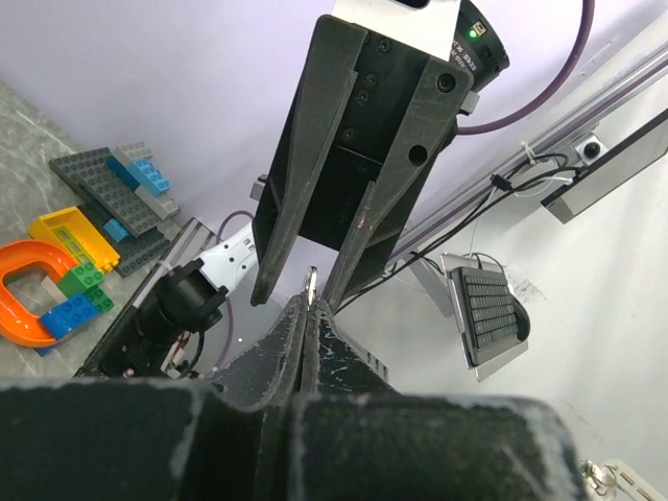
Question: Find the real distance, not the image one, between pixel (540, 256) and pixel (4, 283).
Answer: 39.7 inches

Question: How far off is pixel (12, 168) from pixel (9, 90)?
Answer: 6.9 inches

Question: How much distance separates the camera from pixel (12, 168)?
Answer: 24.8 inches

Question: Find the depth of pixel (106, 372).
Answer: 22.0 inches

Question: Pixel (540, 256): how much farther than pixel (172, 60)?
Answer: 12.7 inches

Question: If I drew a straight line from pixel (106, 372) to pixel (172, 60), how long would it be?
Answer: 19.2 inches

